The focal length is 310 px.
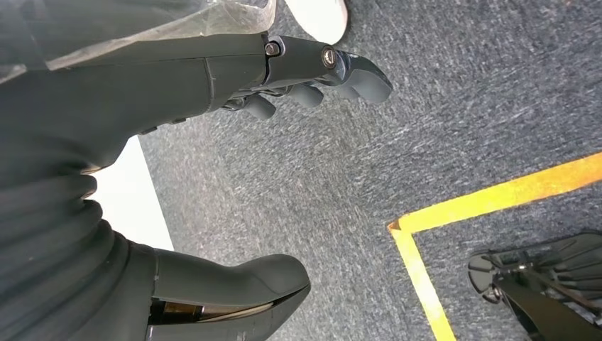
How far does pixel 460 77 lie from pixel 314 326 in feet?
2.521

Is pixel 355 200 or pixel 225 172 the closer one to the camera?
pixel 355 200

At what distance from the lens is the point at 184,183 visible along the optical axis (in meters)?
1.269

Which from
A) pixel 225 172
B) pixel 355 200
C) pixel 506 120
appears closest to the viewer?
pixel 506 120

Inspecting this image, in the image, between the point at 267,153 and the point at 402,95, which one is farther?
the point at 267,153

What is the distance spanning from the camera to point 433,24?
1.873 feet

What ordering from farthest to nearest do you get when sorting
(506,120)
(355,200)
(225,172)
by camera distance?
1. (225,172)
2. (355,200)
3. (506,120)

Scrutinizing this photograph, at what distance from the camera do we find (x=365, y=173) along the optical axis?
0.720m

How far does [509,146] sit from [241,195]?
2.532 feet

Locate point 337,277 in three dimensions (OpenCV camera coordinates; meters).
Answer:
(0.093, 0.281, 0.826)

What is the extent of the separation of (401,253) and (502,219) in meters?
0.224

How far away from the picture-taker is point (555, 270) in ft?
1.575

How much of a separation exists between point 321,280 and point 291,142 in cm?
39.7

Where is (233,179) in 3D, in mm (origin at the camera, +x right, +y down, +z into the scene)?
(-239, 20, 1048)

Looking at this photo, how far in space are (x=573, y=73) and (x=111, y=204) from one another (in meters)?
1.530

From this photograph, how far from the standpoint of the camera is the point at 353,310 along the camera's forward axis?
0.808 metres

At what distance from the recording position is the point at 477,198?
56.9cm

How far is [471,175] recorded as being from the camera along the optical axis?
22.42 inches

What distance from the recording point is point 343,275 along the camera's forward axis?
0.813m

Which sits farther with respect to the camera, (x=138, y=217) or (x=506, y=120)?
(x=138, y=217)

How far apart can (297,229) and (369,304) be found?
0.279m

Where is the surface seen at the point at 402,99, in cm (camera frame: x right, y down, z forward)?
(20.5, -15.3, 63.4)

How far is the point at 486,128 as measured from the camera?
1.775 feet
